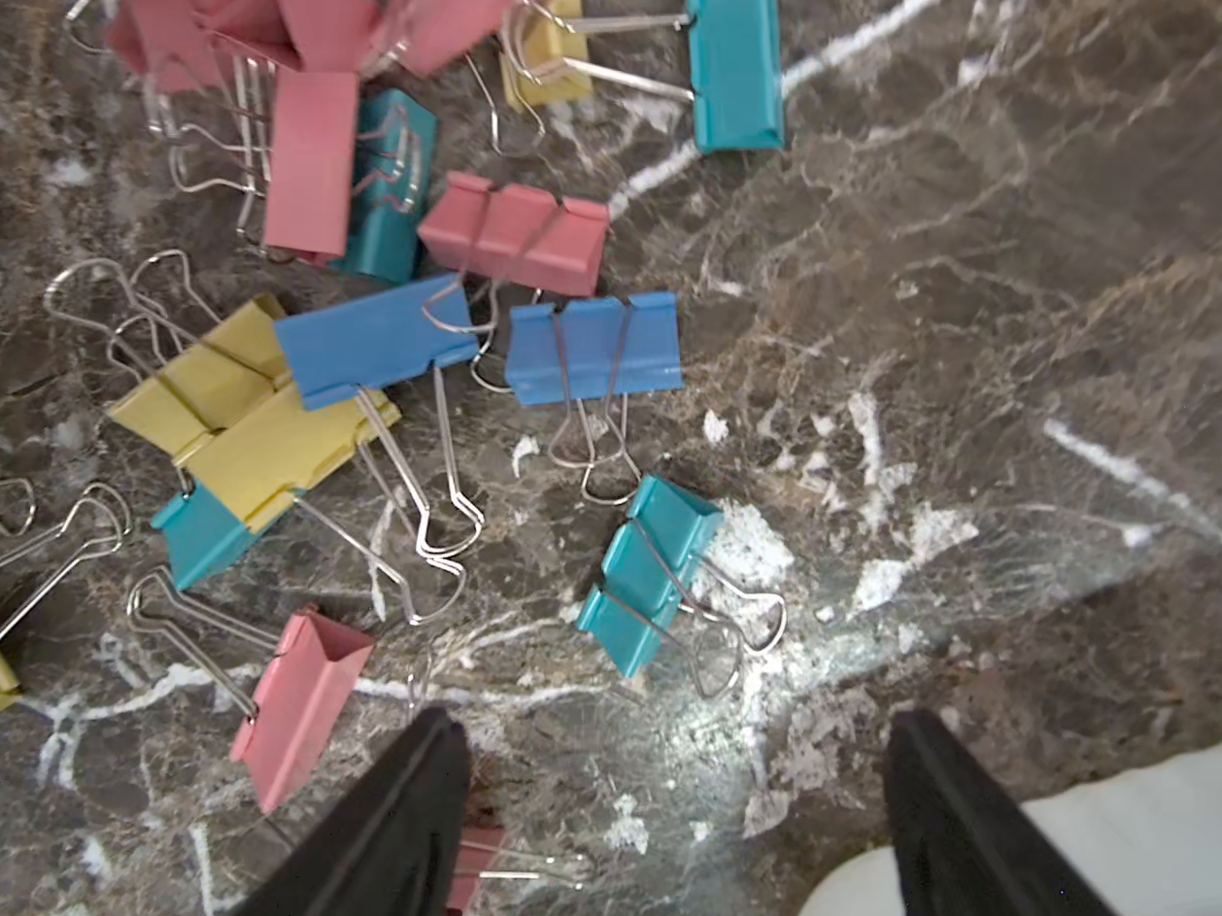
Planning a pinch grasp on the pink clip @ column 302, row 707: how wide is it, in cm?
The estimated width of the pink clip @ column 302, row 707 is 2.8cm.

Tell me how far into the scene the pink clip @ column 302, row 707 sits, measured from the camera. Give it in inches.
In this image, the depth of the pink clip @ column 302, row 707 is roughly 7.8in.

